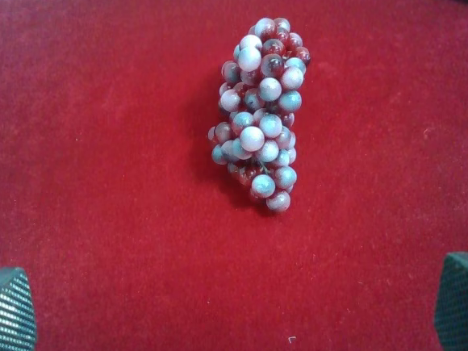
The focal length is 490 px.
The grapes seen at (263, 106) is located 28.8 cm from the end effector's fingertips.
